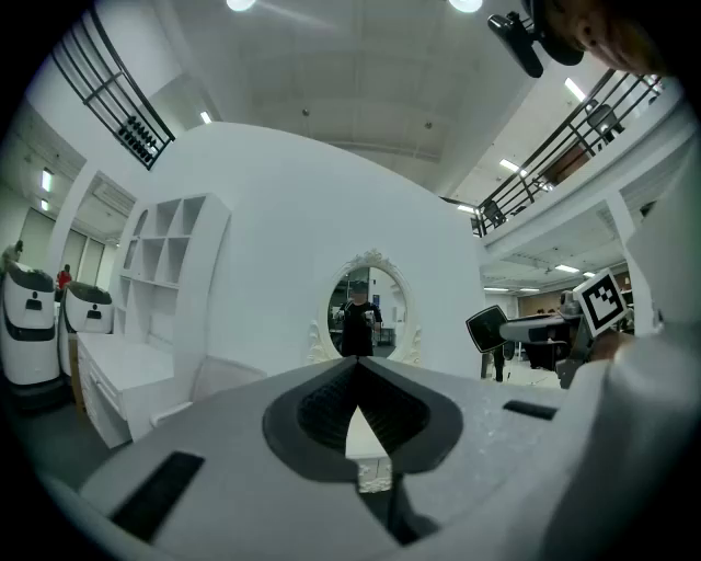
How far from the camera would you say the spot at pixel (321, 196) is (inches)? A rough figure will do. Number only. 43
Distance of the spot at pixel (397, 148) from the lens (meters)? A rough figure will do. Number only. 3.86
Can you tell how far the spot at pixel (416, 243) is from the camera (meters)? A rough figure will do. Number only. 1.05
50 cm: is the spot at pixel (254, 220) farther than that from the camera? Yes.
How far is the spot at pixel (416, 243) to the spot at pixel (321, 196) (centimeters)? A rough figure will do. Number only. 74
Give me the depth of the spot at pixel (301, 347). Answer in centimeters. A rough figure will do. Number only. 88
